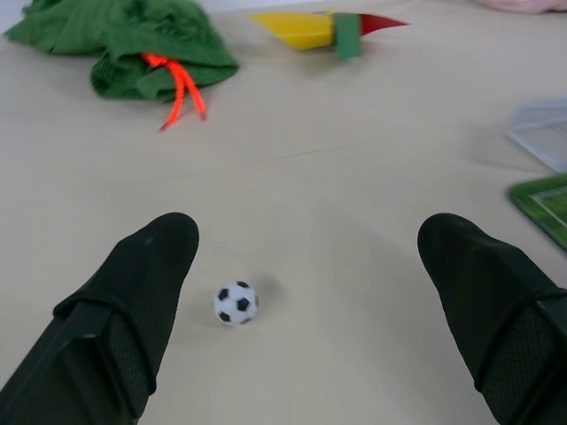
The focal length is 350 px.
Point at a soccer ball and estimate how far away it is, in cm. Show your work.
Position in the image: (235, 304)
Opposite edges: (213, 303), (258, 303)
Size in pixels = 258 − 213 = 45 px
True size ≈ 2.3 cm
Depth = focal length × true size / size in pixels = 350 × 2.3 / 45 = 17.9 cm
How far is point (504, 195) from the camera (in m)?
0.248
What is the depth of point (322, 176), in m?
0.270
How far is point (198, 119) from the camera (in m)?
0.340
